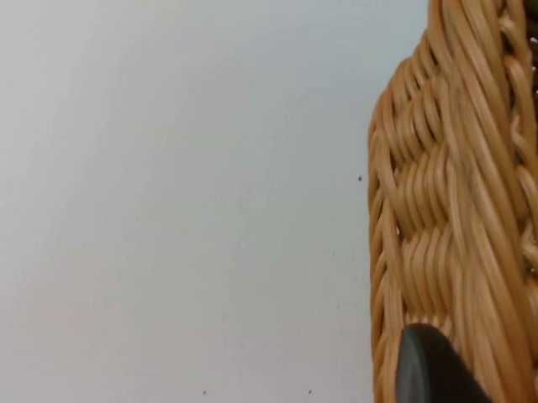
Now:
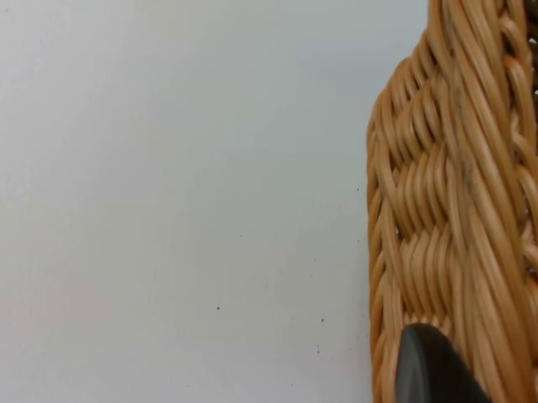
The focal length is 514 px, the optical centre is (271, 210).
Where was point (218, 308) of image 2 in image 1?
[204, 394]
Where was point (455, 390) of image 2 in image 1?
on the gripper
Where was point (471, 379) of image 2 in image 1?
on the gripper
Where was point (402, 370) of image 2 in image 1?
on the gripper
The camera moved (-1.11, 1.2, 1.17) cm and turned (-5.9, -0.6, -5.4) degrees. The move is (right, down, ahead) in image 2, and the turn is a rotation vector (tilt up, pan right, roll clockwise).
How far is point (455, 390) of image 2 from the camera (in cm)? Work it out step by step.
Match in image 1: it moves with the camera, so can't triangulate
Estimated depth ≈ 8.5 cm
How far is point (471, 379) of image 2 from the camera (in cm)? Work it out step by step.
Match in image 1: it moves with the camera, so can't triangulate
Estimated depth ≈ 8.8 cm
